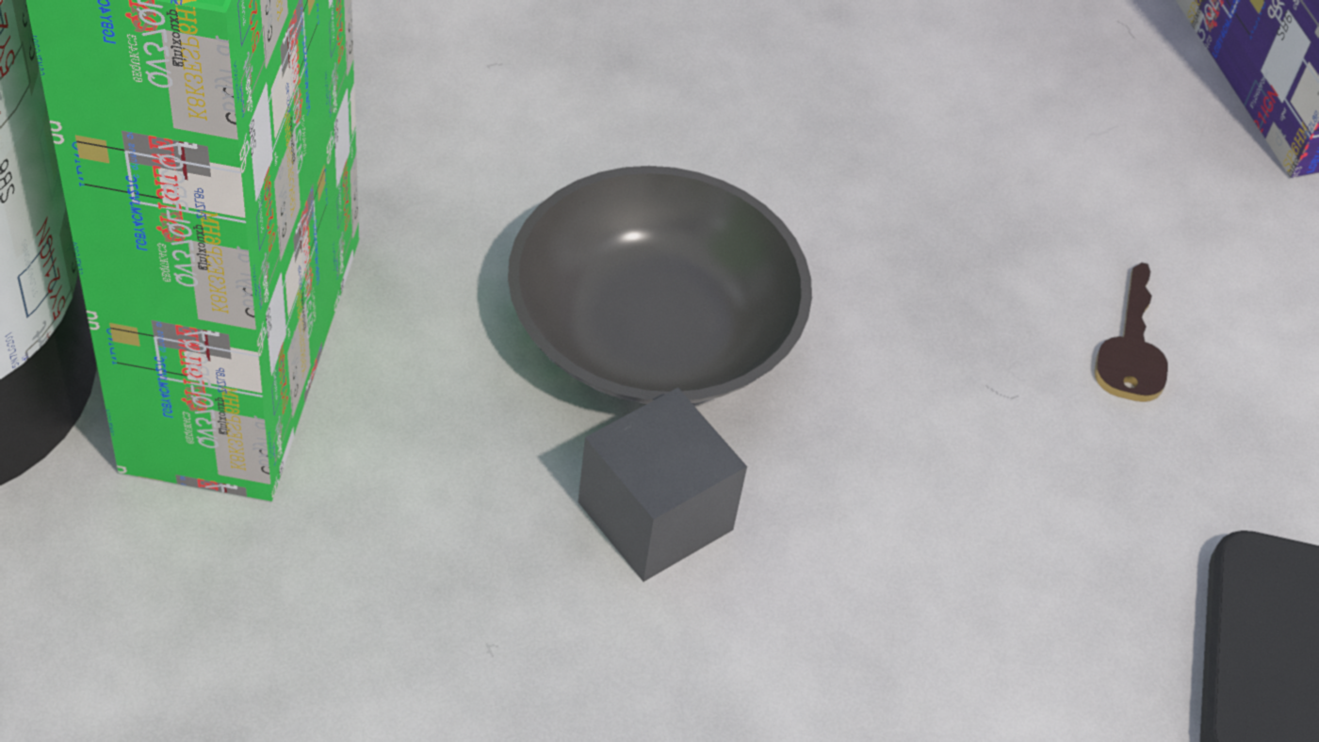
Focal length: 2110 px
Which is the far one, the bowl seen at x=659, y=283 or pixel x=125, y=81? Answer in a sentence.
The bowl seen at x=659, y=283 lies farther out.
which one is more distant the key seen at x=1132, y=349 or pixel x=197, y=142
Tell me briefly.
The key seen at x=1132, y=349, by depth.
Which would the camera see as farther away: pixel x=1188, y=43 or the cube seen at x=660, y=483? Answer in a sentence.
Pixel x=1188, y=43 is the more distant one.
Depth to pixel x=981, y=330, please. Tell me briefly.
23.5 inches, roughly.
